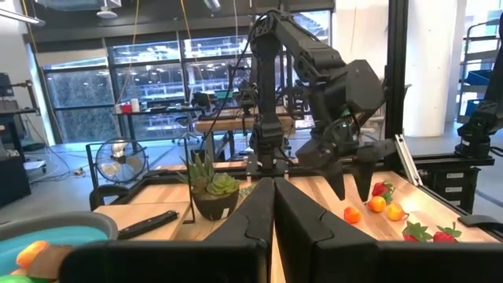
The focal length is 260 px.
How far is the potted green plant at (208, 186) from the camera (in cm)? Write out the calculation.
True span ≈ 9.3 cm
Opposite edges: (192, 191), (235, 179)
Span in pixels = √((235 − 192)² + (191 − 179)²) = 45 px
Distance from the camera = focal length × true span / span in pixels = 260 × 9.3 / 45 = 53.7 cm
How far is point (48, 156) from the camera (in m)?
4.08
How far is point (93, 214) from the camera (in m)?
0.31
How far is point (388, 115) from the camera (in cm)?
69.8
